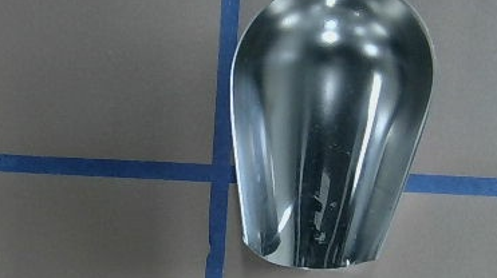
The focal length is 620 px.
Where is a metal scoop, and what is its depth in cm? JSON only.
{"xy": [332, 132], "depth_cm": 30.6}
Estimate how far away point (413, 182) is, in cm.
33.7
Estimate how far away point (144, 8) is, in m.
0.349
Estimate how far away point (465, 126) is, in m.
0.336
